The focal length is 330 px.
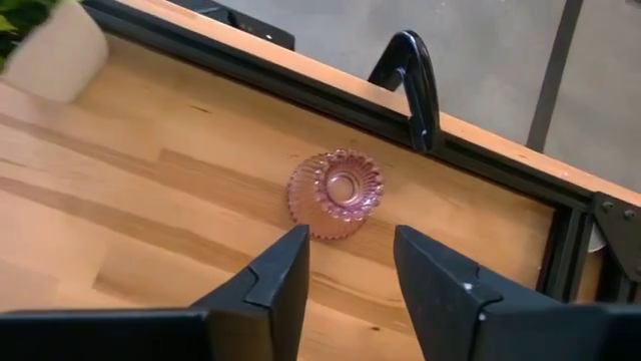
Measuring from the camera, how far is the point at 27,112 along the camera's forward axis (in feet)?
0.784

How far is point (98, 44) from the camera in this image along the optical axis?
0.760 ft

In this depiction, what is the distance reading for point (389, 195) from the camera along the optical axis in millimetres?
260

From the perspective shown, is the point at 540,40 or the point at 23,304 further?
the point at 540,40

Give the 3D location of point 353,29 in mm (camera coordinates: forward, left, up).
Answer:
(1095, -87, 508)

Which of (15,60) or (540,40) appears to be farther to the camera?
(540,40)

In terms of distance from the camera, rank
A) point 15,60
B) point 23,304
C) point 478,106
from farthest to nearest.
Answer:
point 478,106 > point 23,304 > point 15,60

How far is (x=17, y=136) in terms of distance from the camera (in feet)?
0.775

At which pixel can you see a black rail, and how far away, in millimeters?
(299,85), 247 millimeters

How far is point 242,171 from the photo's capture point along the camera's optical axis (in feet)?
0.820

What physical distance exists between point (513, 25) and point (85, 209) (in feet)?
4.595

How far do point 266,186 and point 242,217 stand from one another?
0.097 ft

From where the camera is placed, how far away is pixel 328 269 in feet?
0.811

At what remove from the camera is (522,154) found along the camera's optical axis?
10.42 inches

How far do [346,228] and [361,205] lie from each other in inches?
2.90

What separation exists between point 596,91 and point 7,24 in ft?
5.038

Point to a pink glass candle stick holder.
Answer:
(336, 194)

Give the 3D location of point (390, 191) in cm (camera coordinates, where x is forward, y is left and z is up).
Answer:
(26.0, -5.0, -0.9)

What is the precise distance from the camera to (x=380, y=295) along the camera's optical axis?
0.816 ft
